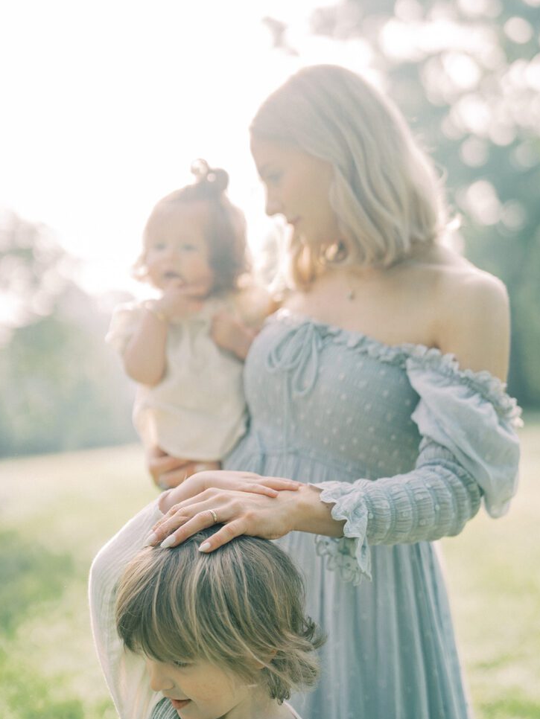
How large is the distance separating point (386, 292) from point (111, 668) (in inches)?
39.6

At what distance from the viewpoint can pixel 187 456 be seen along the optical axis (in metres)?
2.28

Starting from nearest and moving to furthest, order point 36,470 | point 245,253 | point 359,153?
point 359,153
point 245,253
point 36,470

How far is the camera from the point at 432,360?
1849 millimetres

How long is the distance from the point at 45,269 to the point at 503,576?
4464 millimetres

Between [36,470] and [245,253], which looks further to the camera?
[36,470]

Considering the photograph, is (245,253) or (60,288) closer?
(245,253)

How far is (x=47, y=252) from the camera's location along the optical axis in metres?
7.37

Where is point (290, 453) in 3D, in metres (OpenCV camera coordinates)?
(0.05, 0.22, 2.01)

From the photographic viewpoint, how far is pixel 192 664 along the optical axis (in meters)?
1.36

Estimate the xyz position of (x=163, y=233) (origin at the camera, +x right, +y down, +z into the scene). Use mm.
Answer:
(-298, -353, 2435)

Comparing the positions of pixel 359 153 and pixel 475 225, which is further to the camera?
pixel 475 225

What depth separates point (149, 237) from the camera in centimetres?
247

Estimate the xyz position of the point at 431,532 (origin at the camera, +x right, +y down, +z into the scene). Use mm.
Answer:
(308, 330, 1664)

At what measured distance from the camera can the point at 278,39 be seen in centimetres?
1775

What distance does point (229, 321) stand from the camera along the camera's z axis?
2.35m

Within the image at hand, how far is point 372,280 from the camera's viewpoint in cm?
207

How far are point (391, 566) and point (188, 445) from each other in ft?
2.10

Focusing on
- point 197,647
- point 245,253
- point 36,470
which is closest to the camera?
point 197,647

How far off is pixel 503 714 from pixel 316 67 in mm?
2992

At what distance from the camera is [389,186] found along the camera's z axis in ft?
6.64

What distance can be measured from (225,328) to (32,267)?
5.43 meters

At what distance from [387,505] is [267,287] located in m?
1.09
